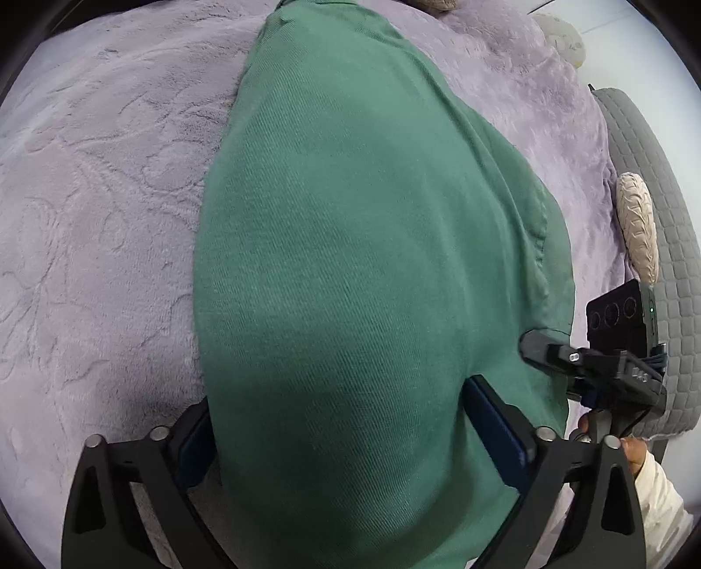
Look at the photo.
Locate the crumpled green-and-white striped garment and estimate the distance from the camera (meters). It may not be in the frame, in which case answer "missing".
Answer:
missing
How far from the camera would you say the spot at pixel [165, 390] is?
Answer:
About 0.085 m
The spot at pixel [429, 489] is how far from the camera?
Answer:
About 0.088 m
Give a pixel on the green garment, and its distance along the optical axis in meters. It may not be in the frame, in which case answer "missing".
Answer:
[364, 263], 0.080 m
